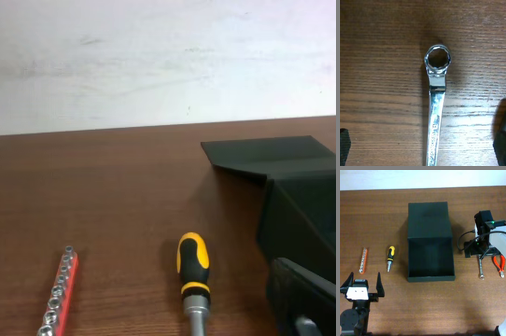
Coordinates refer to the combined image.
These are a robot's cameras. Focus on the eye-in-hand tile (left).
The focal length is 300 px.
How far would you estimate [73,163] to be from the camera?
0.489 metres

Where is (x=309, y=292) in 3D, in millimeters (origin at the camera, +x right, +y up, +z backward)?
(35, -31, -80)

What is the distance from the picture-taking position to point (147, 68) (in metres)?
0.565

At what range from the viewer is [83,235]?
346 millimetres

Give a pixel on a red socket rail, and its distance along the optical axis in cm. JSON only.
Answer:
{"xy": [60, 292], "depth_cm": 25.5}

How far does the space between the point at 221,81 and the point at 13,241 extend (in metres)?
0.467

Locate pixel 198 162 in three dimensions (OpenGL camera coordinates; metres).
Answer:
(0.047, 0.010, -0.505)

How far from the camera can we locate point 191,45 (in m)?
0.560

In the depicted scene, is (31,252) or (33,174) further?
(33,174)

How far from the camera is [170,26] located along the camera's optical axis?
0.536 metres

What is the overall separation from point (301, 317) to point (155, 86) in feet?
1.770

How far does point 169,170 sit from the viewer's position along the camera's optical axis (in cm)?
47.9

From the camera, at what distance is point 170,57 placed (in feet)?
1.847

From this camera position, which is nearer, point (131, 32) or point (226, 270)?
point (226, 270)

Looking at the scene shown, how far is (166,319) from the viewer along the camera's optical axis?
26.3cm

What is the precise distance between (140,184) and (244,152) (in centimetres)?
19.9

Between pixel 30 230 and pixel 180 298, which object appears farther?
pixel 30 230

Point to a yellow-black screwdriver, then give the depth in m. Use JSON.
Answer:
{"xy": [193, 280], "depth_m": 0.272}

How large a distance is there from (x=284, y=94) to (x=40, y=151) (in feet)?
1.606
